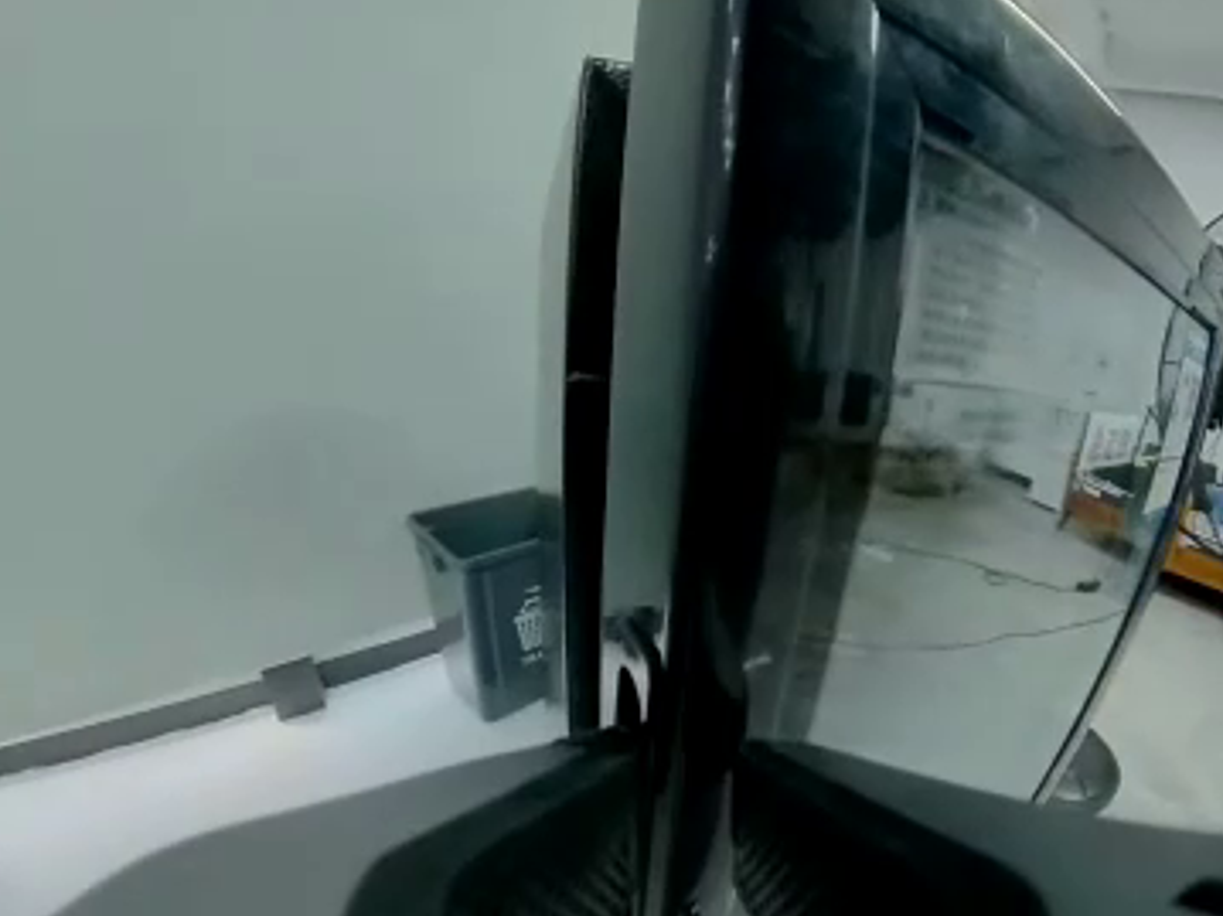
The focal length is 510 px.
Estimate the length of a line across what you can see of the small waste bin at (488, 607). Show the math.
True span ≈ 30.6 cm
Edge pixels: (482, 500), (527, 703)
Apparent span = √((527 - 482)² + (703 - 500)²) = 208 px
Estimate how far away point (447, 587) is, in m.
0.60
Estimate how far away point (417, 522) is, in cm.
62.9
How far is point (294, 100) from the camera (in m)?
0.38
